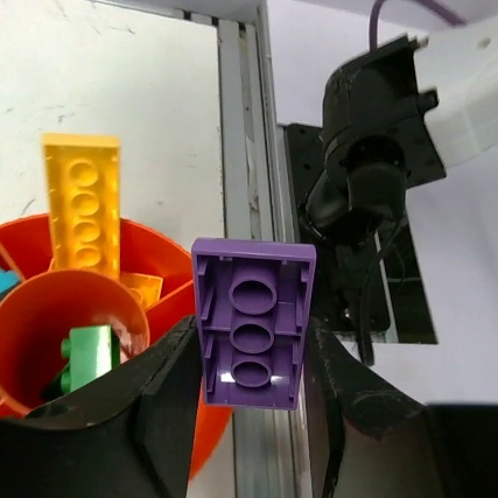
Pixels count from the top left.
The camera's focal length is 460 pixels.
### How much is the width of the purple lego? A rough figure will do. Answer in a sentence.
The purple lego has a width of 3 centimeters.

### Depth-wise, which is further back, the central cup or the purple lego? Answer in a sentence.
Comparing how far the central cup and the purple lego are from the camera, the farther is the central cup.

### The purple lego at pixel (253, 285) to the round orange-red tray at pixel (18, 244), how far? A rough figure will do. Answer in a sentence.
Measured in 3D, the distance from the purple lego at pixel (253, 285) to the round orange-red tray at pixel (18, 244) is 15 centimeters.

